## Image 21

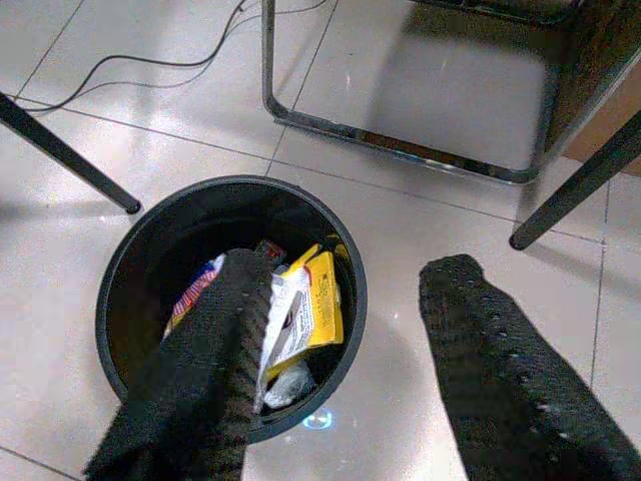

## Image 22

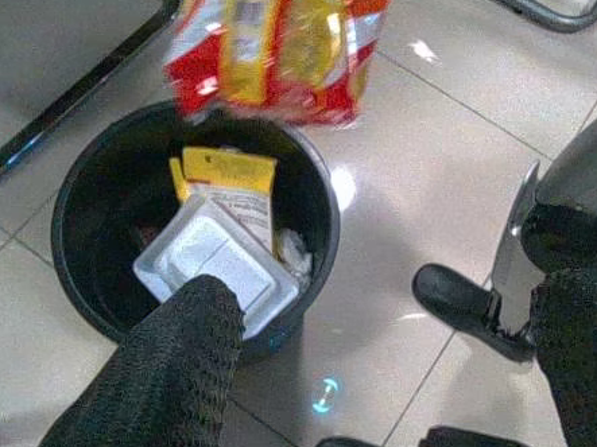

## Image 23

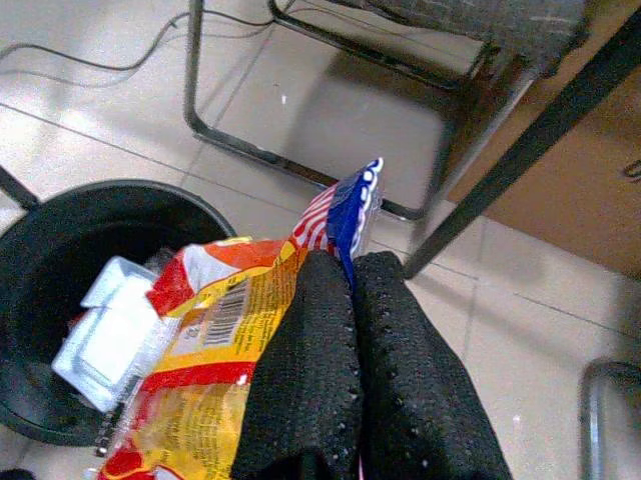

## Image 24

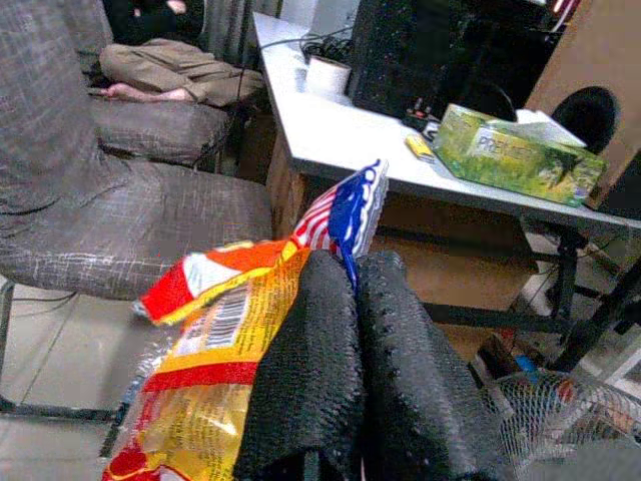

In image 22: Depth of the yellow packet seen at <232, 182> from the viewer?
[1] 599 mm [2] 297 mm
1
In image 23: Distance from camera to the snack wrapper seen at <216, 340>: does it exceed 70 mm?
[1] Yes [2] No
1
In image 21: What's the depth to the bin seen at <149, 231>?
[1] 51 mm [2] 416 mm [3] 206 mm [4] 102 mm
2
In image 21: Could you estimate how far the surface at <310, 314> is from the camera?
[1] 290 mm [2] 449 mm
2
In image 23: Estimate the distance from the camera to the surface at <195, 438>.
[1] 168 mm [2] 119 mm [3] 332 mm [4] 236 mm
2
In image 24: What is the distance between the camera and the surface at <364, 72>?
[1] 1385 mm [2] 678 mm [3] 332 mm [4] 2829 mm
2
